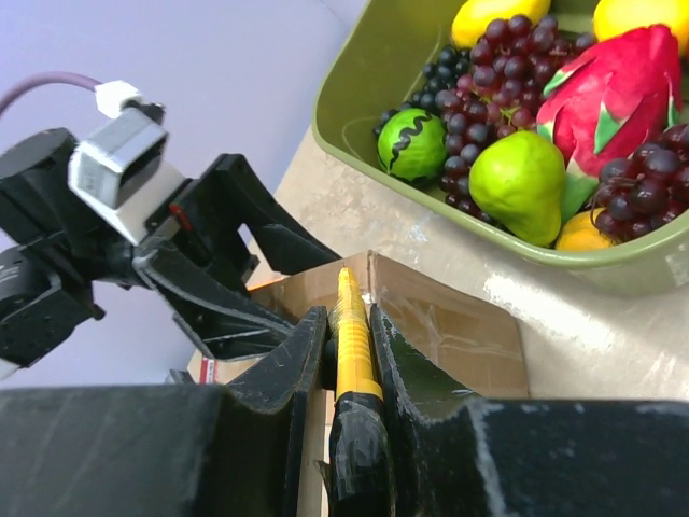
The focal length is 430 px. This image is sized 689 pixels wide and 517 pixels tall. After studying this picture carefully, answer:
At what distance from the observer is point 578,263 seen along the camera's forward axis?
0.228 m

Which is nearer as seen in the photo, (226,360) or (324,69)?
(226,360)

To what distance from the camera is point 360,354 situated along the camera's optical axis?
0.339ft

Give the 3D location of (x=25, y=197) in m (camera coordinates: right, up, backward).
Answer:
(-0.204, 0.042, -0.261)

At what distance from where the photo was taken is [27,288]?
0.288m

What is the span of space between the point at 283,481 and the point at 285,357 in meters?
0.041

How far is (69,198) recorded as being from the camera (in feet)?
0.880

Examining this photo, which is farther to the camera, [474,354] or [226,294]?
[474,354]

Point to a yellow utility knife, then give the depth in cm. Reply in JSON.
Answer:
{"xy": [352, 323], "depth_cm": 12.1}

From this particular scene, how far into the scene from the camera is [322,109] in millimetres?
456

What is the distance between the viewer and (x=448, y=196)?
446mm

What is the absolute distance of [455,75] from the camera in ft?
1.558

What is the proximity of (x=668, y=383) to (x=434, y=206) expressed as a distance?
226 mm

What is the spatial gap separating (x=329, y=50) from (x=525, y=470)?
2.749ft

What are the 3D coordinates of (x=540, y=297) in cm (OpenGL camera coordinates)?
(18.0, -3.1, -40.4)

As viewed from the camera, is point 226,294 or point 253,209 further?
point 253,209

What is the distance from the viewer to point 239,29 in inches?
26.16

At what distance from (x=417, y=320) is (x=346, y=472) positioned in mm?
209
